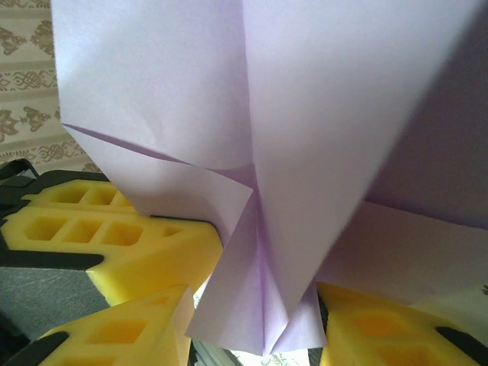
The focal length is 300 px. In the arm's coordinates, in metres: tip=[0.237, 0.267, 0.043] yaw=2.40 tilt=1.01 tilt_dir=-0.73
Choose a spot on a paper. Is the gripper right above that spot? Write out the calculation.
Paper: at (252, 117)
Spot straight below the gripper: (250, 296)
Error right in the picture: about -0.008 m
Error up in the picture: about 0.053 m
Picture right, in the arm's axes = (cos(yaw), sin(yaw)) = (cos(2.40), sin(2.40)) = (-0.737, 0.675)
Picture up, in the arm's axes = (-sin(yaw), cos(yaw)) = (-0.675, -0.737)
Move = error right * picture right + error up * picture up = -0.008 * (-0.737, 0.675) + 0.053 * (-0.675, -0.737) = (-0.030, -0.044) m
New position = tip + move = (0.237, 0.267) + (-0.030, -0.044) = (0.207, 0.223) m
Length of the move = sqrt((-0.030)^2 + (-0.044)^2) = 0.053 m
Lined up (within 0.02 m)? 0.053 >= 0.02, so no
